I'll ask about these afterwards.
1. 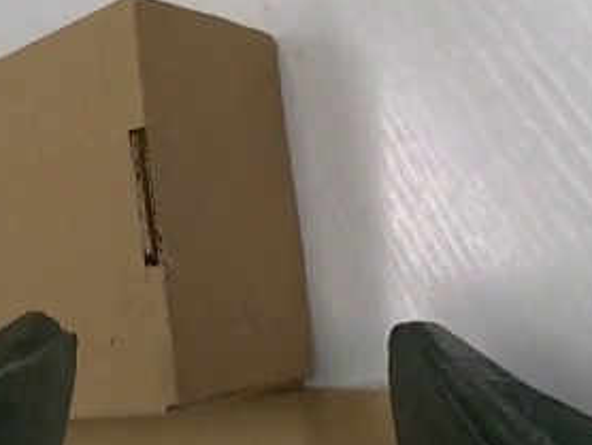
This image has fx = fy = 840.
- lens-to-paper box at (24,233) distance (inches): 8.0
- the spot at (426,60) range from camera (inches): 7.8
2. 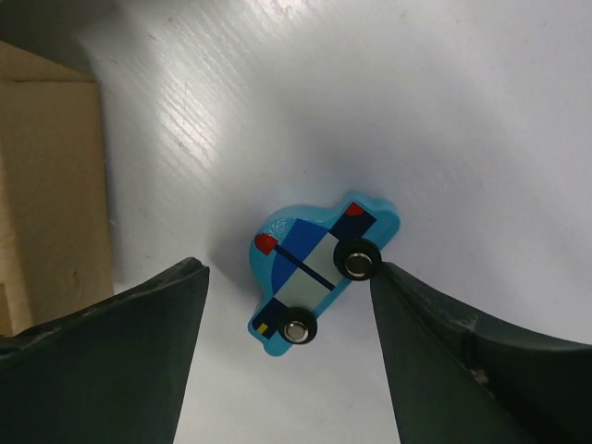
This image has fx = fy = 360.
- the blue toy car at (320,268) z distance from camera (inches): 5.4
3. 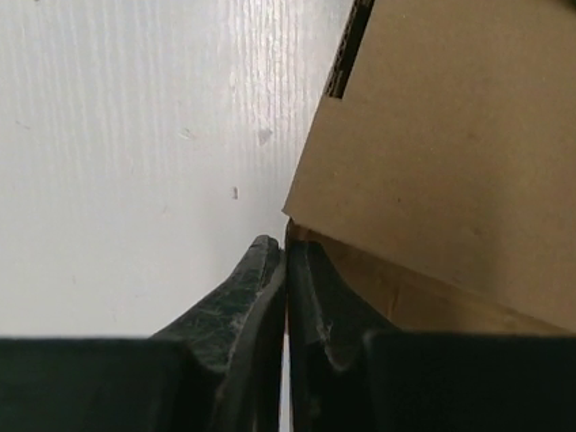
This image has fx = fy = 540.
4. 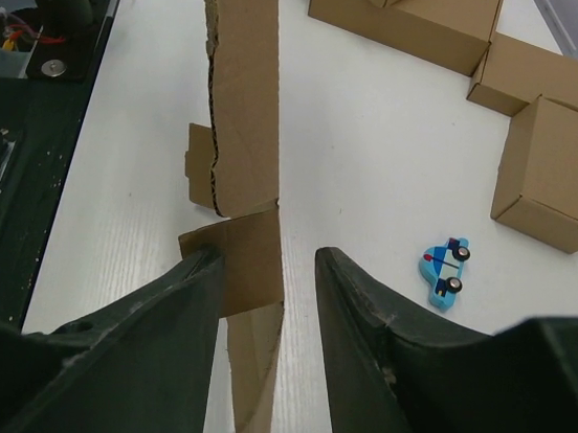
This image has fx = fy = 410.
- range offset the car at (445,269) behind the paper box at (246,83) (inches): 11.9
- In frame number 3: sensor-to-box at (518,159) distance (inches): 4.5
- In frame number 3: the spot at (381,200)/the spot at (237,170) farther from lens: spot at (237,170)
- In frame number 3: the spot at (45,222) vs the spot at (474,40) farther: spot at (45,222)
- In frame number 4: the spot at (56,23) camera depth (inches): 19.9
